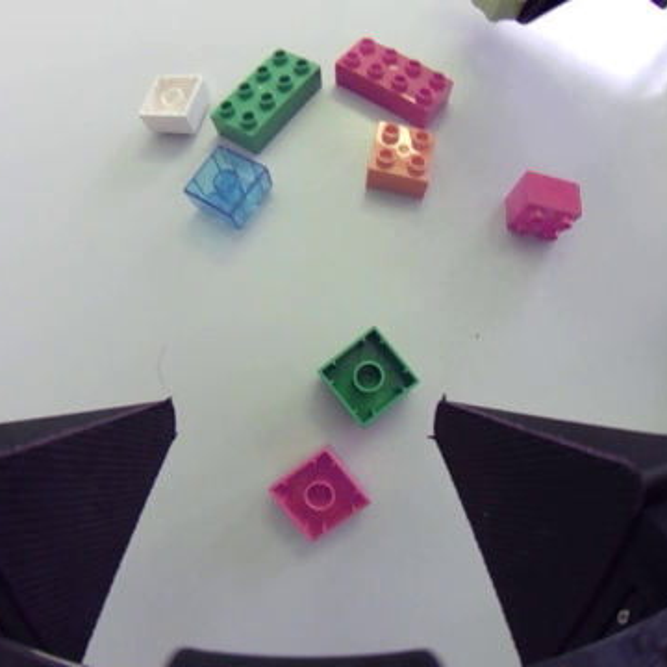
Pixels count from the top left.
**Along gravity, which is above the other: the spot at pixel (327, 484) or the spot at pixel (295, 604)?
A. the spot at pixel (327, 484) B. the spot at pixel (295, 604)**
A

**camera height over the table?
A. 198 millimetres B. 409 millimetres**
A

